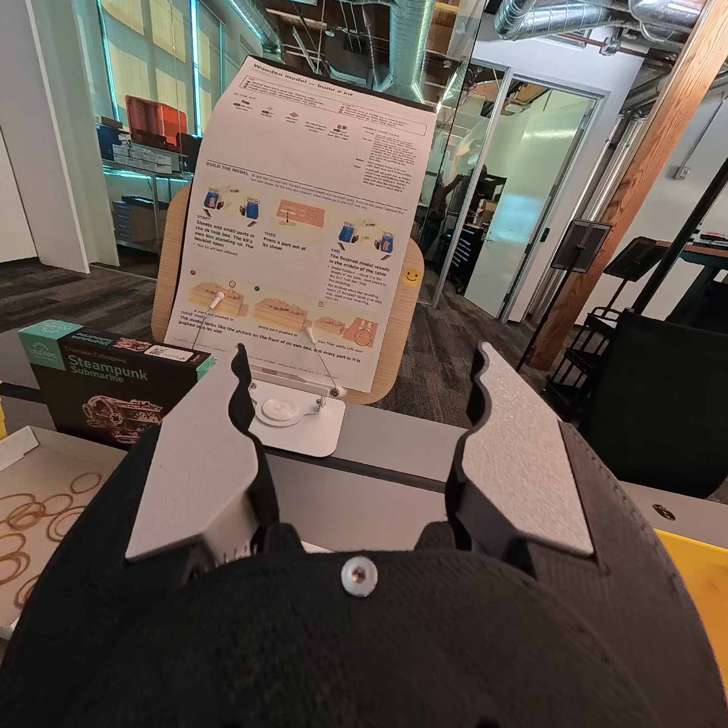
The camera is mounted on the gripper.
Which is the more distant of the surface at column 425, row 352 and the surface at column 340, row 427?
the surface at column 425, row 352
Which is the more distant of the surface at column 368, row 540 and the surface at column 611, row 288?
the surface at column 611, row 288
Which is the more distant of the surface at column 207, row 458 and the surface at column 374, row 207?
the surface at column 374, row 207
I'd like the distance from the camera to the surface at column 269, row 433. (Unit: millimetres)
around 501 millimeters
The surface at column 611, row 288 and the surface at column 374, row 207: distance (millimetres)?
around 5112 millimeters
